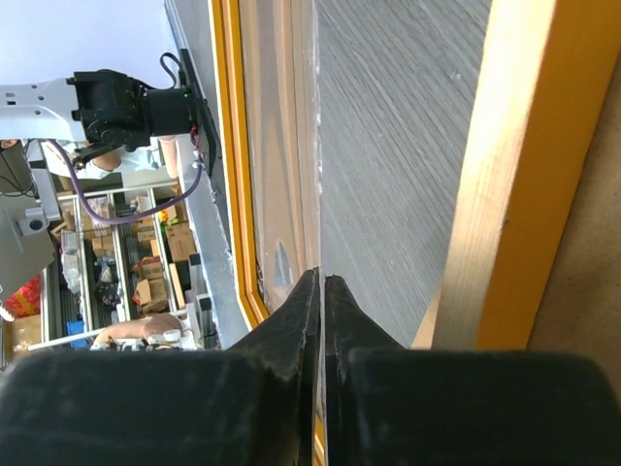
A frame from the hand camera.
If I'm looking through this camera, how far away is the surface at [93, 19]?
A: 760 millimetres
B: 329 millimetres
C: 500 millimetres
A: 760 millimetres
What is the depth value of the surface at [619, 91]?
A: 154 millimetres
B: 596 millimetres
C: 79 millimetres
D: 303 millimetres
C: 79 millimetres
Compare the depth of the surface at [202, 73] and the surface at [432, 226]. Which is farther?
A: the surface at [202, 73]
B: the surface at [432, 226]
A: the surface at [202, 73]
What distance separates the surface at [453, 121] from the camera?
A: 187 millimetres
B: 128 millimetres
B: 128 millimetres
